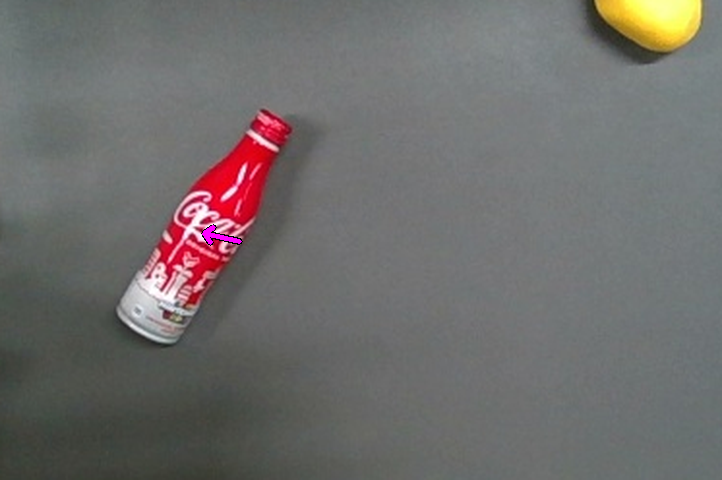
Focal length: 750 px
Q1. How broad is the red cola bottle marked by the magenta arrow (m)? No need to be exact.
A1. Approximately 0.05 metres.

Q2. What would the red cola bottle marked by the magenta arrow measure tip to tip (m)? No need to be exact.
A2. Around 0.19 metres long.

